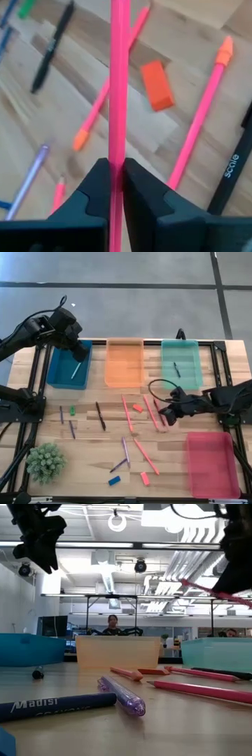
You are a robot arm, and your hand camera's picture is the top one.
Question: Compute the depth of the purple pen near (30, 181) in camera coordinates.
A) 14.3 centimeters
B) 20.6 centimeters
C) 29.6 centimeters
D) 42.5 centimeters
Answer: C

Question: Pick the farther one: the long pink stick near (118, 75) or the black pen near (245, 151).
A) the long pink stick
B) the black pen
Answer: B

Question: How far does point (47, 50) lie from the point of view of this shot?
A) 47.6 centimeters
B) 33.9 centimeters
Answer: B

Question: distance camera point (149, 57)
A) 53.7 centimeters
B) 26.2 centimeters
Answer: B

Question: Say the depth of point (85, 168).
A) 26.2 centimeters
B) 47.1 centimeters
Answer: A

